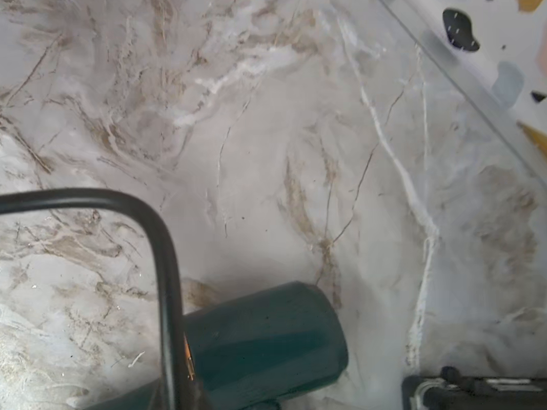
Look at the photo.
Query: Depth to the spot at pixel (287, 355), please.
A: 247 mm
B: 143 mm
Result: A
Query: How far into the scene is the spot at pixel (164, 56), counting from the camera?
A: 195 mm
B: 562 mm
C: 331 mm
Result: C
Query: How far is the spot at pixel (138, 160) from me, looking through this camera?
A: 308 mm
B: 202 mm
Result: A
